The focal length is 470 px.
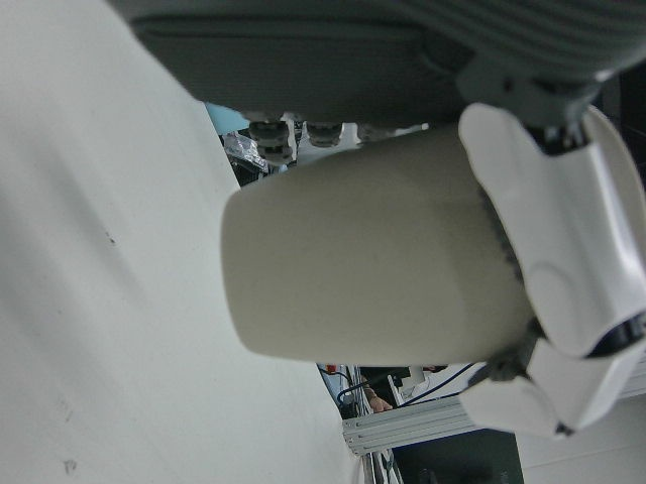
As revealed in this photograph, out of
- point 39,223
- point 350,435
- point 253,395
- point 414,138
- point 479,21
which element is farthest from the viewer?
point 350,435

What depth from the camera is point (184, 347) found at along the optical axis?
0.365 meters

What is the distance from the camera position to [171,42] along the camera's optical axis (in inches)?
3.04

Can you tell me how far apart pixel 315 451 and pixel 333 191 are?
1.933 feet

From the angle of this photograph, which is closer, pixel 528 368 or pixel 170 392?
pixel 528 368

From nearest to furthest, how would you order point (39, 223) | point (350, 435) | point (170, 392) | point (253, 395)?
point (39, 223) < point (170, 392) < point (253, 395) < point (350, 435)

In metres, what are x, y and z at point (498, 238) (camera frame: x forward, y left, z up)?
(0.102, -0.038, 0.000)

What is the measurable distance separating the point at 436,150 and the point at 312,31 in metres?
0.050

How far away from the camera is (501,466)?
122.2 cm

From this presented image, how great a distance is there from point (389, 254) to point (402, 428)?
0.760m

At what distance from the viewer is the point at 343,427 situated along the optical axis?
0.813 m

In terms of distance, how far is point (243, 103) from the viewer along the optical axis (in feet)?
0.309

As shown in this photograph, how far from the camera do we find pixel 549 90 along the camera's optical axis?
0.067m

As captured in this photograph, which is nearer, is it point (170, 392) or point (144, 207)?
point (170, 392)

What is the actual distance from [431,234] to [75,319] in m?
0.226

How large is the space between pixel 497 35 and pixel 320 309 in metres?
0.075

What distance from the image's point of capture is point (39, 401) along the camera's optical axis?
0.219 metres

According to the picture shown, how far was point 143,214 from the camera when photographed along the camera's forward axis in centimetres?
36.0

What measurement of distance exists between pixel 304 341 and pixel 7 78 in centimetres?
24.5

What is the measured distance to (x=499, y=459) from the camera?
1.213 meters

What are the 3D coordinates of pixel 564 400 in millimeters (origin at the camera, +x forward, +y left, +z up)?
(89, -46, -31)

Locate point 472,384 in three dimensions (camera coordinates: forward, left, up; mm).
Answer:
(118, -37, -37)

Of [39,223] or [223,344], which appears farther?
[223,344]
